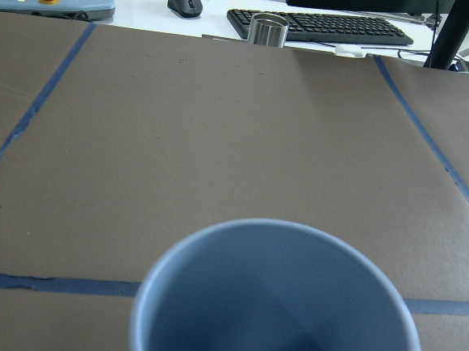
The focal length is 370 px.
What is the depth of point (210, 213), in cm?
27.8
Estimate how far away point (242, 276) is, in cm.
15.8
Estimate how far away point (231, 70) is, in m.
0.456
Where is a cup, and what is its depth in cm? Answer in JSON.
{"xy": [261, 302], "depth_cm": 16.6}
